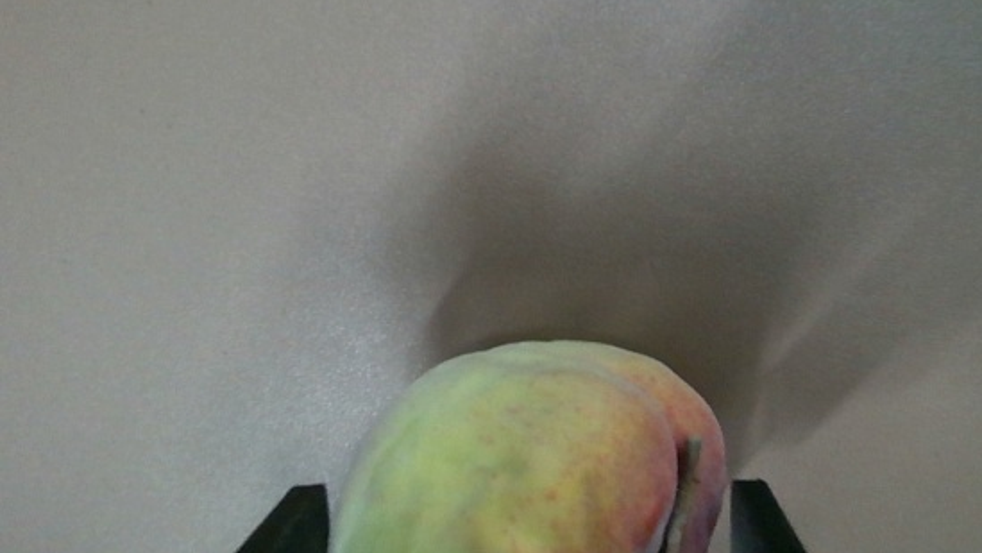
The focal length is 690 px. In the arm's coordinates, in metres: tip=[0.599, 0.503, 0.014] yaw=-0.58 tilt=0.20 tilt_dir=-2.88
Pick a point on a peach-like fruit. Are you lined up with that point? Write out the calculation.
Peach-like fruit: at (519, 510)
Spot straight below the gripper: (540, 464)
Error right in the picture ≈ 0.009 m, ignoring height (the point only appears left of the landing spot because of the viewpoint)
Error up in the picture ≈ 0.033 m, ignoring height (the point only appears below the landing spot because of the viewpoint)
Picture right, in the arm's axes = (cos(yaw), sin(yaw)) = (cos(-0.58), sin(-0.58)) = (0.836, -0.548)
Picture up, in the arm's axes = (-sin(yaw), cos(yaw)) = (0.548, 0.836)
Move = error right * picture right + error up * picture up = 0.009 * (0.836, -0.548) + 0.033 * (0.548, 0.836) = (0.026, 0.023) m
Target = tip + move = (0.599, 0.503) + (0.026, 0.023) = (0.625, 0.526) m
Distance to move = sqrt(0.026^2 + 0.023^2) = 0.035 m
Lined up (within 0.02 m)? 0.035 >= 0.02, so no
